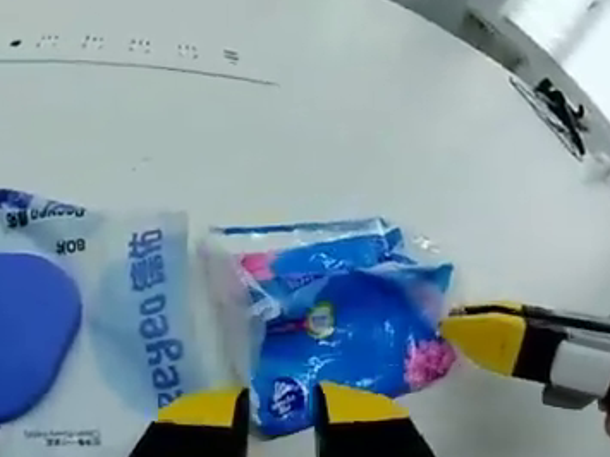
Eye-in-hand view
The crinkly blue plastic tissue pack seen at 334,318 and point 337,18 differ in depth, and the closer of them is the crinkly blue plastic tissue pack seen at 334,318.
Relative to the camera, point 303,174 sits at a depth of 25.0 centimeters.
The estimated depth of point 561,246 from the camera is 41.0 centimeters.
As for point 9,263 and point 323,182, the farther away is point 323,182.
